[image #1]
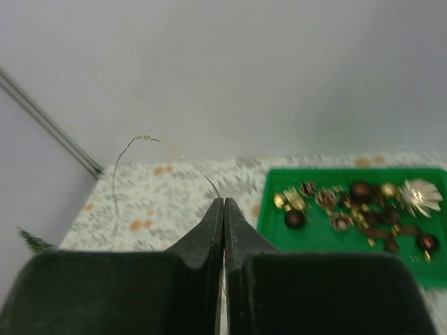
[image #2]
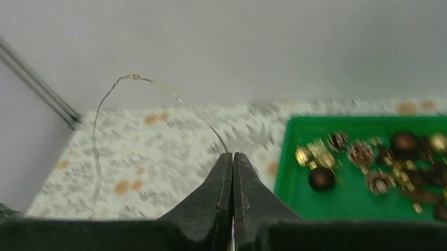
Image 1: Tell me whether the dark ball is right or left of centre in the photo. right
